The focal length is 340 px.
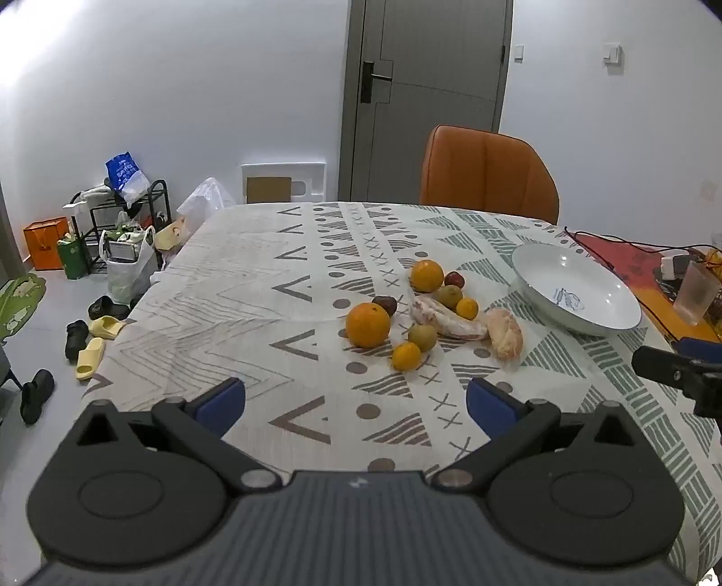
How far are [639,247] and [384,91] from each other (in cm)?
142.6

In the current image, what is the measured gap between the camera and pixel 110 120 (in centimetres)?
133.7

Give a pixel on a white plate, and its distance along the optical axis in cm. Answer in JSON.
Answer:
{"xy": [542, 266], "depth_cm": 45.0}

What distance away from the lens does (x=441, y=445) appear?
227 millimetres

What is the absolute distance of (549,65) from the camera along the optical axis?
1.089 meters

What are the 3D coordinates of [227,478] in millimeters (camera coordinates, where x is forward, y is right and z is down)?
(57, -26, 36)

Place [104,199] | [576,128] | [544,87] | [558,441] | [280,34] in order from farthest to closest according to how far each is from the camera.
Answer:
[104,199] > [280,34] > [544,87] > [576,128] > [558,441]

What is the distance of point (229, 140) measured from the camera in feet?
5.163

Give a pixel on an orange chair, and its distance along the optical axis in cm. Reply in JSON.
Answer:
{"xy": [488, 171], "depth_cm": 89.7}

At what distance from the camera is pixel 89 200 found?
141.5 cm

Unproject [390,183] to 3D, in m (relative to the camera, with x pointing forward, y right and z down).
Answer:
(1.821, 0.185, -0.665)

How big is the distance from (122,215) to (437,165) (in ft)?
5.573

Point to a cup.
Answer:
(697, 293)

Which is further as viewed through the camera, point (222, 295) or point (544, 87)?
point (544, 87)

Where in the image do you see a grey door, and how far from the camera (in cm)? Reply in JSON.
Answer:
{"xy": [429, 90], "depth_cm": 152.8}

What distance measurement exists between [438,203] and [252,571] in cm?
85.7

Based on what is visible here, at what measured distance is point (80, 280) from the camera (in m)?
1.603

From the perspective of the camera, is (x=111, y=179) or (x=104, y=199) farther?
(x=104, y=199)

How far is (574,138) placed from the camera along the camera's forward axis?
1071 mm

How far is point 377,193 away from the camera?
1.848 m

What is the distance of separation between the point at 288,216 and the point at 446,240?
0.272 metres
